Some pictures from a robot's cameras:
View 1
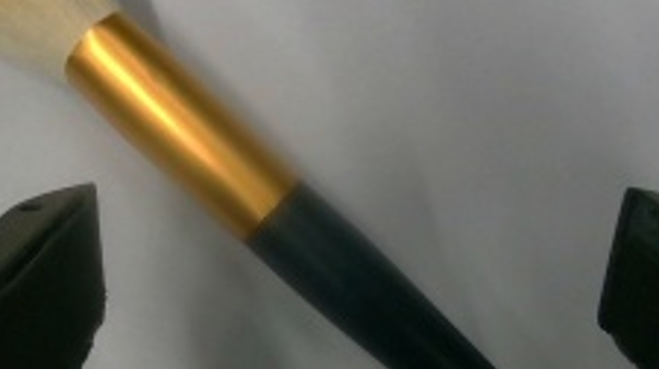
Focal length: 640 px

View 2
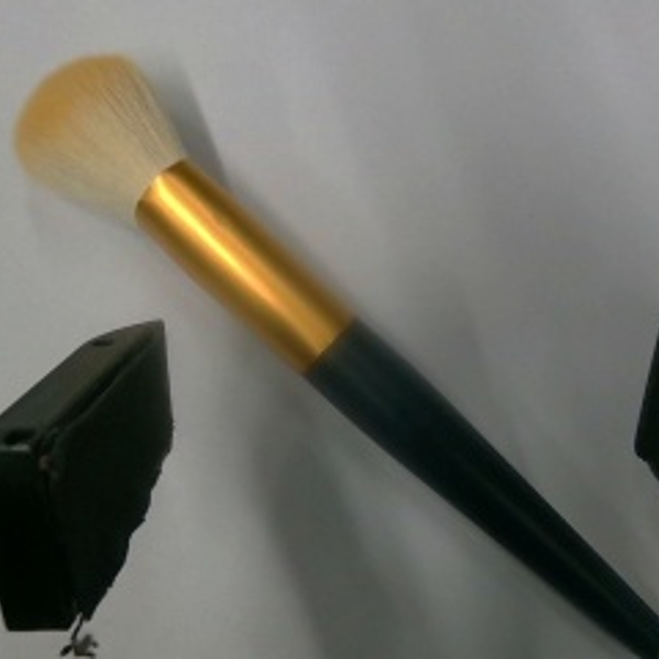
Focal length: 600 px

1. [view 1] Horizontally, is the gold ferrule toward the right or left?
Left.
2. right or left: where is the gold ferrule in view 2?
Left.
